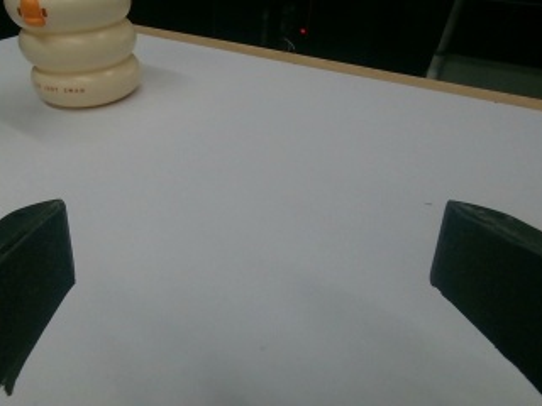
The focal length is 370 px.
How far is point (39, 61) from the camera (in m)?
0.308
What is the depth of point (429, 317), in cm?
15.9
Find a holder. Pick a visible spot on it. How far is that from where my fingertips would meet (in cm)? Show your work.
Where the fingertips would meet: at (250, 224), depth ~ 11.2 cm
Holder: at (85, 51), depth ~ 30.3 cm
Ahead = object depth - fingertip depth = 30.3 - 11.2 = 19.1 cm
Right of the fingertips ~ -12.1 cm
Down from the fingertips ~ -13.2 cm
Straight-line distance = sqrt(ahead**2 + right**2 + down**2) = sqrt(19.1**2 + (-12.1)**2 + (-13.2)**2) = 26.2 cm
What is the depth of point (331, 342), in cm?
15.0
